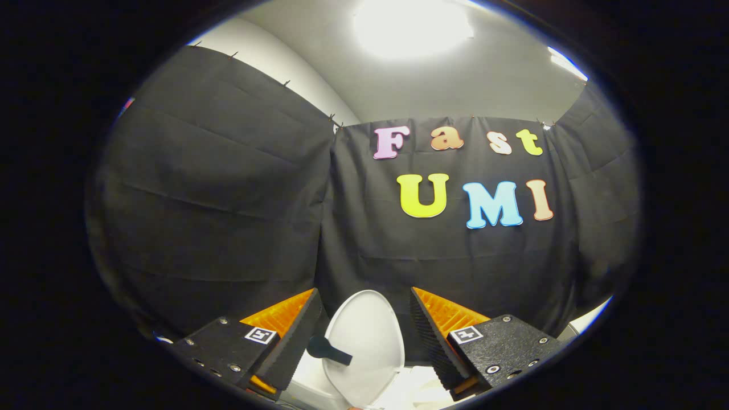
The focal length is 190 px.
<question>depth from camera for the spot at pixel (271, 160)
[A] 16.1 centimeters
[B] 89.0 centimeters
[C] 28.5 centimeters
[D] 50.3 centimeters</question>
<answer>B</answer>
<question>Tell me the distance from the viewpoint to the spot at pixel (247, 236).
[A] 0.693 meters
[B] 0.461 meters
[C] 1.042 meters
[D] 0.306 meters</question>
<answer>A</answer>
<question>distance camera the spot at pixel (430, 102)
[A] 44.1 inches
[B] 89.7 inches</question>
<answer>B</answer>
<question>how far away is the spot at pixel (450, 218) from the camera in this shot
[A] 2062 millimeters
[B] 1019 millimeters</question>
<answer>B</answer>
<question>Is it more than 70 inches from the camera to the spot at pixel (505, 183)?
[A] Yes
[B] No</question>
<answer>B</answer>
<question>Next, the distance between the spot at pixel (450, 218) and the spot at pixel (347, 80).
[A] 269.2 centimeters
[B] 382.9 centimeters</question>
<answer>A</answer>
